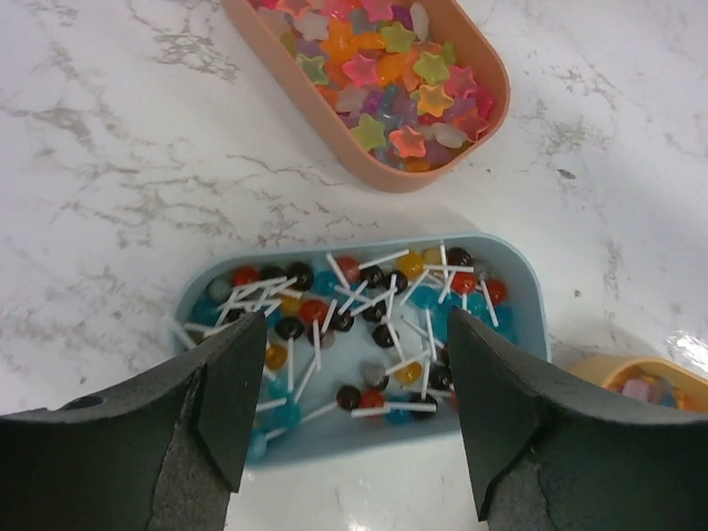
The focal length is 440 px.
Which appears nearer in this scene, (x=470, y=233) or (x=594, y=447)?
(x=594, y=447)

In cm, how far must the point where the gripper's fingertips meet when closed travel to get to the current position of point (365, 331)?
10.1

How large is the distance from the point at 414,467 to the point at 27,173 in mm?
271

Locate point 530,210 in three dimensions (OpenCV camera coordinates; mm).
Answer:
(112, -37, 285)

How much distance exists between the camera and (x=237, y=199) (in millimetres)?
252

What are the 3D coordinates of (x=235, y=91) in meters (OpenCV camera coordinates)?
(-0.075, -0.105, 0.259)

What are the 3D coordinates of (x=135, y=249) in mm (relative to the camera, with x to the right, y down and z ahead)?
(-124, -10, 238)

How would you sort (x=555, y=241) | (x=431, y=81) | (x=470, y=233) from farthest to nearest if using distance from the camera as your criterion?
(x=555, y=241) → (x=431, y=81) → (x=470, y=233)

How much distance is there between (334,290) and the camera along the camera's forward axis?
23.9 cm

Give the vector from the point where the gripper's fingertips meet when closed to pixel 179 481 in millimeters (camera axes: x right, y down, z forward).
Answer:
(-31, 21, -70)

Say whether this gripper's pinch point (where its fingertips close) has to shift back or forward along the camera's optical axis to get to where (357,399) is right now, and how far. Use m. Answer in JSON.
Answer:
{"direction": "forward", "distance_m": 0.085}

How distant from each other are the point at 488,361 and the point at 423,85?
192 mm

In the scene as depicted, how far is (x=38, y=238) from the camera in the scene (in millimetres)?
230

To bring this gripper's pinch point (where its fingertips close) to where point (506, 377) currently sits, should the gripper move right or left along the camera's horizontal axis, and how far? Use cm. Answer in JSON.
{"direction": "right", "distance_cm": 3.2}

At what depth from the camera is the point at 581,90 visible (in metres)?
0.30

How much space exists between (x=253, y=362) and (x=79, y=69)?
221mm

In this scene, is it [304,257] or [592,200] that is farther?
[592,200]

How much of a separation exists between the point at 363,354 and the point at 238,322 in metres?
0.13

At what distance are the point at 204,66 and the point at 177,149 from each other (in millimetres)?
54

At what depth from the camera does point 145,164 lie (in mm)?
245

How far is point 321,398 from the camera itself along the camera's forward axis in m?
0.24

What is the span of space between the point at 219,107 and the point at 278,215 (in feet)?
0.24

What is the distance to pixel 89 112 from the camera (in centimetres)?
24.3

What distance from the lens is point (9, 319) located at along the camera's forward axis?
223 millimetres

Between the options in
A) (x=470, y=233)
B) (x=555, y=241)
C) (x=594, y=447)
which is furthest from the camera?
(x=555, y=241)

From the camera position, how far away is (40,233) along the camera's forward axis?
0.757ft
